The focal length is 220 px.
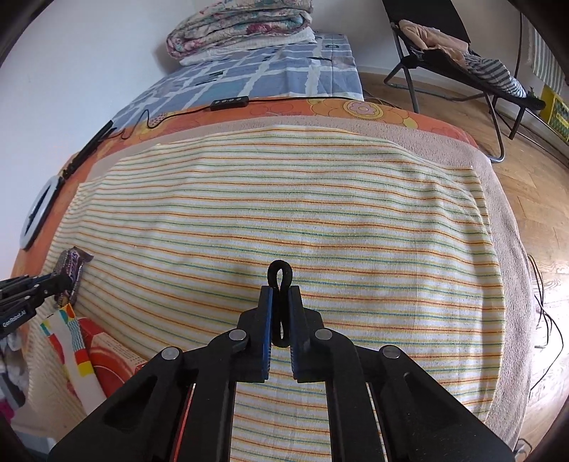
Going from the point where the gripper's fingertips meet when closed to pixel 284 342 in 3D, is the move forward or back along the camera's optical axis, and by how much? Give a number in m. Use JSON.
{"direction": "back", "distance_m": 0.021}

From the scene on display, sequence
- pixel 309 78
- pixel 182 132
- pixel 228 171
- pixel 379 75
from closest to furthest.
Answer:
pixel 228 171, pixel 182 132, pixel 309 78, pixel 379 75

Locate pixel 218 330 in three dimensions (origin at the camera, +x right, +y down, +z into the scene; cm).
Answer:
(-3.9, 6.1, 12.8)

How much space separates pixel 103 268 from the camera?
0.551ft

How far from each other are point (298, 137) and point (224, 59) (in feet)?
2.838

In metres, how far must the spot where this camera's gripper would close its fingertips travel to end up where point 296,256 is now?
0.030

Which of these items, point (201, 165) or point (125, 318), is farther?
point (201, 165)

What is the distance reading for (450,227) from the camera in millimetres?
136

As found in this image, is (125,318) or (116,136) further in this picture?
(116,136)

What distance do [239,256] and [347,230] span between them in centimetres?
7.9

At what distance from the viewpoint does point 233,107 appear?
0.311m

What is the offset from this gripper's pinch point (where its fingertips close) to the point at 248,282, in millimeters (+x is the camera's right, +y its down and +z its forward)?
(-22, -6, 13)

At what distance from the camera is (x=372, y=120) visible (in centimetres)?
25.4

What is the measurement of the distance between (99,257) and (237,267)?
0.554 feet

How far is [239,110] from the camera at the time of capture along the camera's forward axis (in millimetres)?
302

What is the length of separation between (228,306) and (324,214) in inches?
3.69

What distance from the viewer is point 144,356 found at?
123 millimetres

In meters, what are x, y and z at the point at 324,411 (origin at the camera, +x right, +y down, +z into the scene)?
(0.026, 0.102, 0.096)

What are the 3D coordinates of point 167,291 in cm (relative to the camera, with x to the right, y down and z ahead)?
(-8.6, 4.3, 14.8)

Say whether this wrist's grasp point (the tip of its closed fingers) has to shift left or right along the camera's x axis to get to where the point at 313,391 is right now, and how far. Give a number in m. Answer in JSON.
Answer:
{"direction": "right", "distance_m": 0.018}

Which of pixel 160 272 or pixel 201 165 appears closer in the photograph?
pixel 160 272

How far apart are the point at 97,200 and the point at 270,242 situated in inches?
10.16

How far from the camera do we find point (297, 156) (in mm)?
191

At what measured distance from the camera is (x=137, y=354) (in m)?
0.124

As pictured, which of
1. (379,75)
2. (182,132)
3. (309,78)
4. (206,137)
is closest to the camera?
(206,137)

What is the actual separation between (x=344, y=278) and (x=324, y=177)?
0.284 feet

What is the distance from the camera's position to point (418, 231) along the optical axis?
0.139 metres
